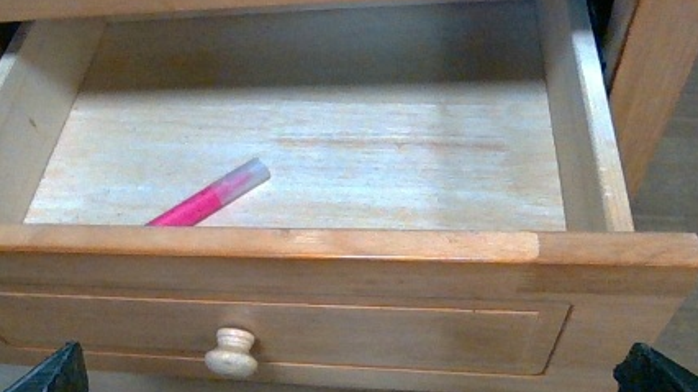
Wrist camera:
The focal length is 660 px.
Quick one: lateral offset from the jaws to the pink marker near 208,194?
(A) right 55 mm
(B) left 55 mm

B

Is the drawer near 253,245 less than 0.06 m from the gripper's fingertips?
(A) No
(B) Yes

A

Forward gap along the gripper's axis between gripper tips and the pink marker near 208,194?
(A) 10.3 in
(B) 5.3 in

A

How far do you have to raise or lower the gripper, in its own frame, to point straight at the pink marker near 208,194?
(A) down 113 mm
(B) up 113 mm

A

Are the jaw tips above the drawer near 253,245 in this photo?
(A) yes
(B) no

B

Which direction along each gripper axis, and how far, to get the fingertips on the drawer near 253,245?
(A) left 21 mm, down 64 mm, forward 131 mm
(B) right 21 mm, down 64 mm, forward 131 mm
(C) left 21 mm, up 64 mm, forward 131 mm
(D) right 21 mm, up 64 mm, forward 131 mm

A

